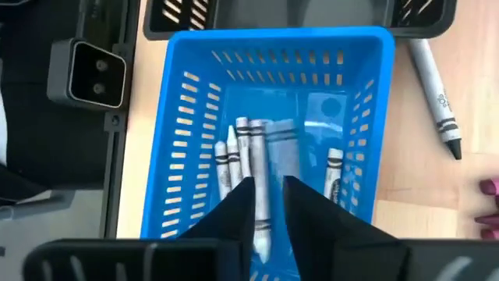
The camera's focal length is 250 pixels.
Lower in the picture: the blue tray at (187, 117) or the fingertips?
The fingertips are lower in the picture.

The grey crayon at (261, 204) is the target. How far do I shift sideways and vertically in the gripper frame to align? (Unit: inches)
The gripper should go 0.1 inches to the left and 1.6 inches down.

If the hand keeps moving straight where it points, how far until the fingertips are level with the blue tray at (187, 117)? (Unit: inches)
The blue tray at (187, 117): 2.2 inches.

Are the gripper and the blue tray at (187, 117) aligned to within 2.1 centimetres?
No.

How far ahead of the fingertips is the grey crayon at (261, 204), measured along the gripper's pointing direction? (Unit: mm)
Estimated 44 millimetres.

